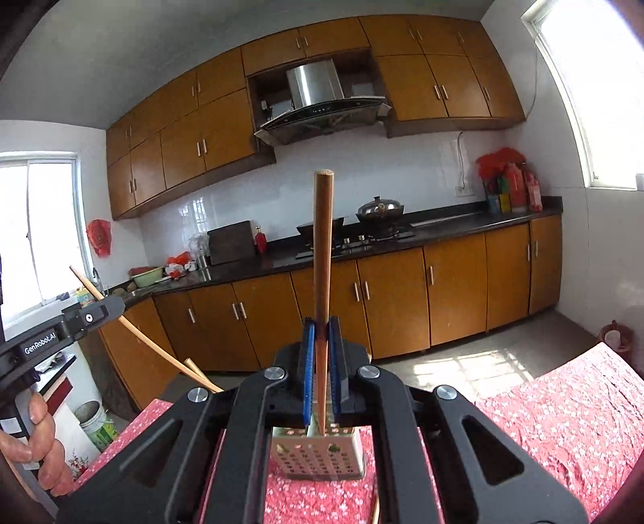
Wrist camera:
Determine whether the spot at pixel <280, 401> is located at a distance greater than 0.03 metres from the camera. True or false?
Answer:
True
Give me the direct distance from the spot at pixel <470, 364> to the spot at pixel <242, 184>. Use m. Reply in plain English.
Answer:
That's roughly 2.08 metres.
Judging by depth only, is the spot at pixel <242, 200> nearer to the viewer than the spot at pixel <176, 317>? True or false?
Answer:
False
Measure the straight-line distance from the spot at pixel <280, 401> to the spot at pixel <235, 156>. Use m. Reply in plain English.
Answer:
Approximately 1.68 metres.
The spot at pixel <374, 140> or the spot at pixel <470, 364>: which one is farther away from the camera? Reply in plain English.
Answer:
It's the spot at pixel <374, 140>.
